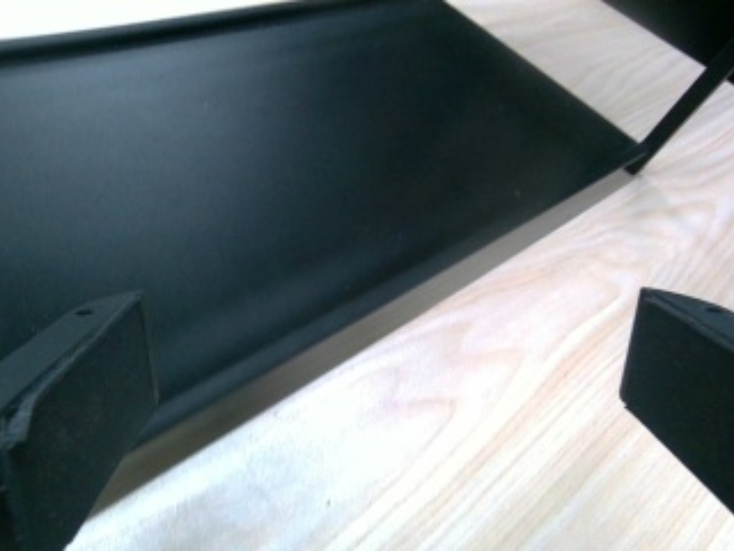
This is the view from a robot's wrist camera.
[request] distance from camera to the spot at (370, 269)? Roughly is fine.
[reply] About 20 centimetres.
[request] How much more remote from the camera is the spot at (377, 134) than the spot at (322, 476)? Roughly is fine.
[reply] About 11 centimetres.
[request] camera to the spot at (622, 276) distance pls
Roughly is fine.
[reply] About 24 centimetres.
